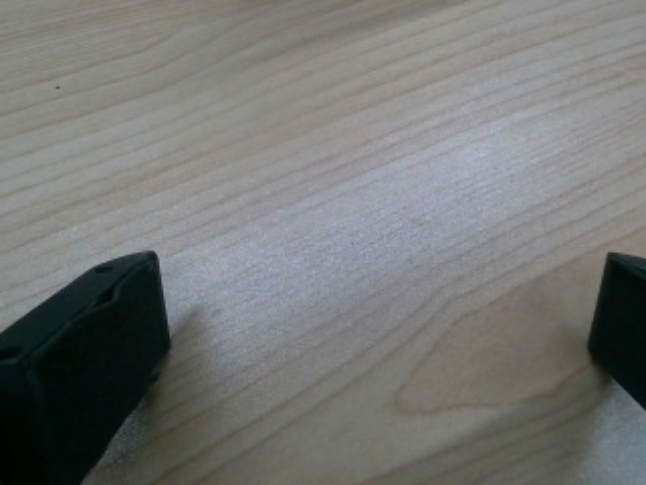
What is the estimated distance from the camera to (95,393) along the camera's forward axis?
0.217 ft

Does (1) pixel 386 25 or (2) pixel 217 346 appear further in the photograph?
(1) pixel 386 25

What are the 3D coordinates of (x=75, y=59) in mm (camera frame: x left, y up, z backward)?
(77, 57, -138)

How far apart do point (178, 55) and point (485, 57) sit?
97 mm

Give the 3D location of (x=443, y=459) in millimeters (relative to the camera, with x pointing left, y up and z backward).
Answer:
(-24, -43, -86)

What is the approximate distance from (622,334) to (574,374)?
0.067ft

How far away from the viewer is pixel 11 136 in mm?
125

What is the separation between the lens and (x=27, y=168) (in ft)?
0.39

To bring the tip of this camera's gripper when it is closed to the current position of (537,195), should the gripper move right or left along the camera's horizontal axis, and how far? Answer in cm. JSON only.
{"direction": "right", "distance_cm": 4.4}

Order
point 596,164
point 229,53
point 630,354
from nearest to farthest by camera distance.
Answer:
point 630,354
point 596,164
point 229,53

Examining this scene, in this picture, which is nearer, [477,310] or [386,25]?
[477,310]

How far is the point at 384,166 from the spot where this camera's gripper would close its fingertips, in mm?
29

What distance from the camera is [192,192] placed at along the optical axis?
0.12 metres

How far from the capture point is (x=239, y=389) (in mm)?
93

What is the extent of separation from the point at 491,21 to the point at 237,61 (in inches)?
3.35

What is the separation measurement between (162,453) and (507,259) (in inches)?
3.45

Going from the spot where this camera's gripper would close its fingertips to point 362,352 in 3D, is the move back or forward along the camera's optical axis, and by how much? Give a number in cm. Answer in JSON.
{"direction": "back", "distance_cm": 1.7}

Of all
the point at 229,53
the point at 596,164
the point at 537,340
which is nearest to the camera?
the point at 537,340

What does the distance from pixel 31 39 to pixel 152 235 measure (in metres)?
0.09

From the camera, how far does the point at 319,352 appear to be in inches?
3.79

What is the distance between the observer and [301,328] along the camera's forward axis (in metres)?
0.10

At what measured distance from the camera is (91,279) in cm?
7.3

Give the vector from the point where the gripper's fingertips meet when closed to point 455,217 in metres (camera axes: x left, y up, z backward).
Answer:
(-0.021, 0.014, 0.002)

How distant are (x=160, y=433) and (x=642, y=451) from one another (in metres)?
0.10

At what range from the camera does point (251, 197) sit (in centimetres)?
11.4

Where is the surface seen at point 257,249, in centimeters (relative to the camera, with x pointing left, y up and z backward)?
(1.6, -0.2, -10.8)
